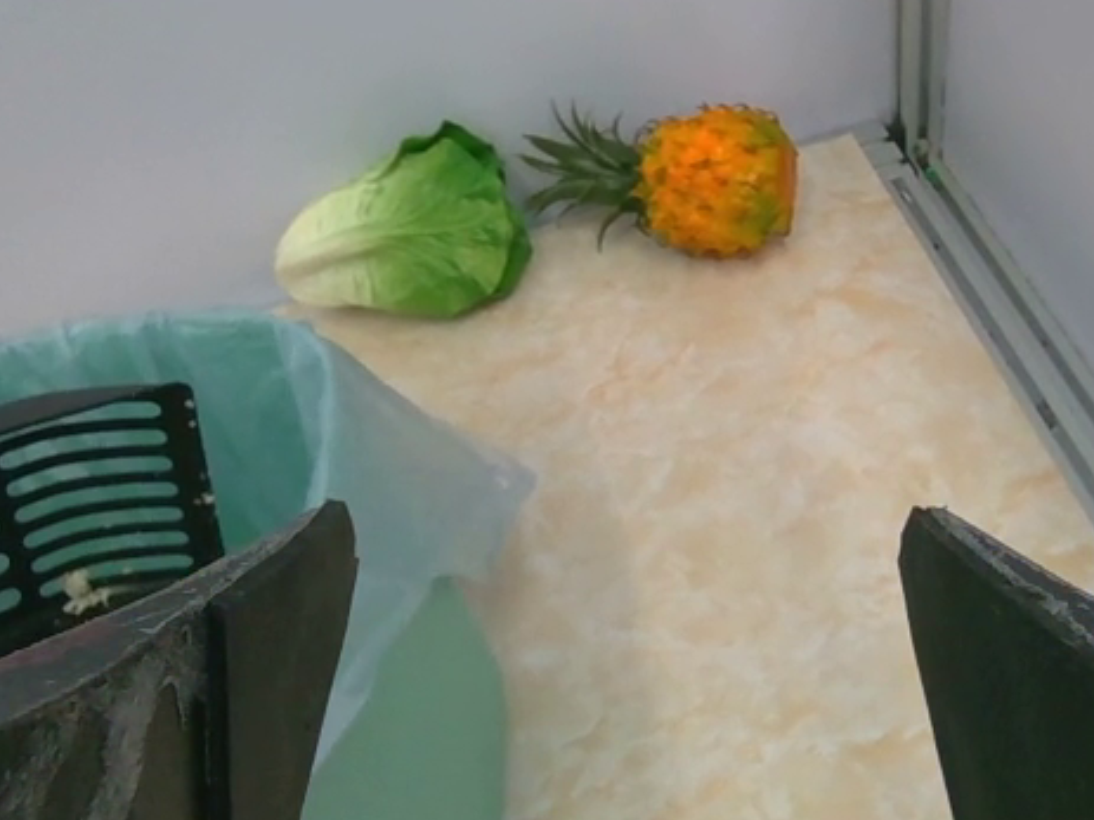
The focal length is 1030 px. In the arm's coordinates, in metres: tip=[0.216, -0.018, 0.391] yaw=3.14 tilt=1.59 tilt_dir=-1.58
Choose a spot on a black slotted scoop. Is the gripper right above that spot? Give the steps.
Black slotted scoop: pixel (15, 516)
Spot straight below the gripper: below the image
Offset right in the image ≈ -0.231 m
Offset up in the image ≈ 0.108 m
Image right, in the arm's axes = (cos(yaw), sin(yaw)) = (cos(3.14), sin(3.14)) = (-1.000, 0.002)
Image up, in the arm's axes = (-sin(yaw), cos(yaw)) = (-0.002, -1.000)
Move = offset right × image right + offset up × image up = -0.231 × (-1.000, 0.002) + 0.108 × (-0.002, -1.000) = (0.231, -0.108) m
New position = tip + move = (0.216, -0.018) + (0.231, -0.108) = (0.447, -0.126) m
Distance to move = √(0.231² + (-0.108)²) = 0.255 m
Lined up (within 0.02 m)? 0.255 ≥ 0.02, so no
